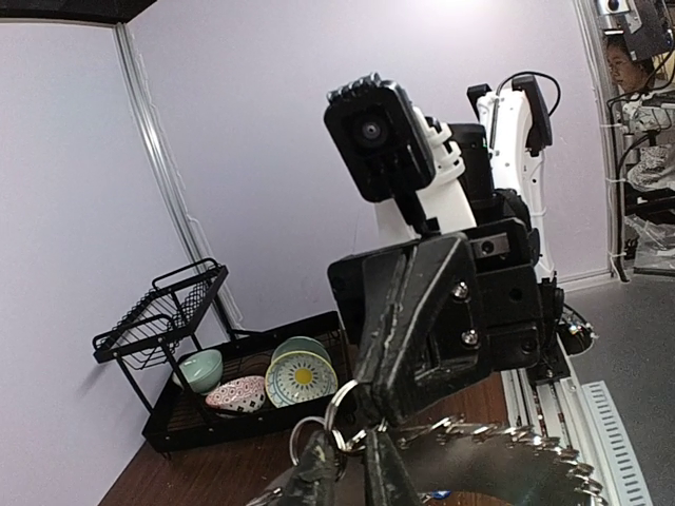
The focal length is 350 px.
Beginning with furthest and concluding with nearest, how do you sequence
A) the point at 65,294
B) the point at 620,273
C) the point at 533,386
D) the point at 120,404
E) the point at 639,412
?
the point at 620,273 → the point at 120,404 → the point at 65,294 → the point at 533,386 → the point at 639,412

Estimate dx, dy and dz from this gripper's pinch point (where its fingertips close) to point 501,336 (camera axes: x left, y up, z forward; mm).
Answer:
(-69, 19, 55)

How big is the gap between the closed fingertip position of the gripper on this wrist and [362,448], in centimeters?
1.5

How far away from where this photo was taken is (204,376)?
0.652 m

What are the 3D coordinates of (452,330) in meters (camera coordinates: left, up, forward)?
(-0.044, -0.028, 0.141)

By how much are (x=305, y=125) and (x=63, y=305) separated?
61.4 cm

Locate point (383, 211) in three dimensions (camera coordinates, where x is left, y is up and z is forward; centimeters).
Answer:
(-1.8, 2.6, 18.0)

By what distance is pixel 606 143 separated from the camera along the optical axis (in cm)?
55.9

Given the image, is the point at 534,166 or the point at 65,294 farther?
the point at 65,294

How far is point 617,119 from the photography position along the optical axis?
20.50 inches

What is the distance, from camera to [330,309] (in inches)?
35.29

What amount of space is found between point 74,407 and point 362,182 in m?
0.682

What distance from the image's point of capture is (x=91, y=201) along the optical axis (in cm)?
61.6

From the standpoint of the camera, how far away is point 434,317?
0.387 ft

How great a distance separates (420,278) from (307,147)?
671 mm

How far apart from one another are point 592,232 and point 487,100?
475 millimetres

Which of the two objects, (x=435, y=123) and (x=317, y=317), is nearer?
(x=435, y=123)

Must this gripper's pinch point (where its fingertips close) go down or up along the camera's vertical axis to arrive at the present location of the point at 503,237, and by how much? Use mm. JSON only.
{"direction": "up", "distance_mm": 64}

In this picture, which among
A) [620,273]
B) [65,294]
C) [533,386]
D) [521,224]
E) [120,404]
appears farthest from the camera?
[620,273]

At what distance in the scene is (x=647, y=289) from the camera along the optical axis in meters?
0.552

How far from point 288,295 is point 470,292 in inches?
31.46

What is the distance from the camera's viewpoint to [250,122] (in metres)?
0.739

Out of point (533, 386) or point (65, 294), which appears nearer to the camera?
point (533, 386)

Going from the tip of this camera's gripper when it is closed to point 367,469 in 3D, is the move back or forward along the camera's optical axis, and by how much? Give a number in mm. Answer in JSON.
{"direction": "back", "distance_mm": 23}

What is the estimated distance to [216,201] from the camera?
84.2cm

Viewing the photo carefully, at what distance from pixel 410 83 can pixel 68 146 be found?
0.728 meters

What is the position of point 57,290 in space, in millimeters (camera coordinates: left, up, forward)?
(545, -51, 511)
